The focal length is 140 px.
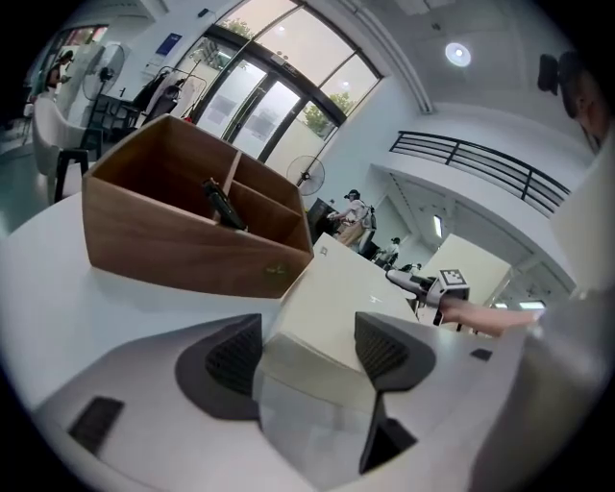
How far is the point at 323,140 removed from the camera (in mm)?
2800

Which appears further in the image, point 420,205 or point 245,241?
point 420,205

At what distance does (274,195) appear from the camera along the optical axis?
19.9cm

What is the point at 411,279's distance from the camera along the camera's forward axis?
28.4cm

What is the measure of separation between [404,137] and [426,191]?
149.4 cm

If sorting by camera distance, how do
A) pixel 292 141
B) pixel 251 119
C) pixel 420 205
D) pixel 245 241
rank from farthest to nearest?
1. pixel 420 205
2. pixel 292 141
3. pixel 251 119
4. pixel 245 241

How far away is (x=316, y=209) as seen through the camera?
2.839 metres

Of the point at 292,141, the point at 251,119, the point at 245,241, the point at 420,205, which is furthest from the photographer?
the point at 420,205

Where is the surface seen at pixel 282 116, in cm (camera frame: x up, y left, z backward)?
(247.0, 50.4, -225.6)

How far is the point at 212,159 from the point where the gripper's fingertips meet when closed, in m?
0.192

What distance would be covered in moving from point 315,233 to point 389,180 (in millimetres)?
2795

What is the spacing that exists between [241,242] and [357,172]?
12.318 ft

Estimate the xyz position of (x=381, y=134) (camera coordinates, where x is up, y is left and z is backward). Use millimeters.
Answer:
(2658, -1792, -2783)

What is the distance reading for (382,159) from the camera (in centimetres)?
294.7

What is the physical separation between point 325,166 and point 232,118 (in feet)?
6.849

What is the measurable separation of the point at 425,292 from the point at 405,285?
45mm

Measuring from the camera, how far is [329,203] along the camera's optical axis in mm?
2725

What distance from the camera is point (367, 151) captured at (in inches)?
116.26

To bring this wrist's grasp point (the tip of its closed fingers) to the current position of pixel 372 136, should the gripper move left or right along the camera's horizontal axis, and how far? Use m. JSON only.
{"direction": "right", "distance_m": 1.499}

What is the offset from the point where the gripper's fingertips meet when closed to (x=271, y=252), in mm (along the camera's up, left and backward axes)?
(46, 40, -13)

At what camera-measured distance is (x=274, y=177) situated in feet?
0.603

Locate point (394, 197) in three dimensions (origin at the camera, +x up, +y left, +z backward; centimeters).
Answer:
(145.1, -271.9, -404.6)

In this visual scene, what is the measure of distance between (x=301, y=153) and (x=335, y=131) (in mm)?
949

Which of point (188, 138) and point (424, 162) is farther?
point (424, 162)

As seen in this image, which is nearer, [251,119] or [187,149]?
[187,149]

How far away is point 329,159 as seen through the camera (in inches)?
111.47
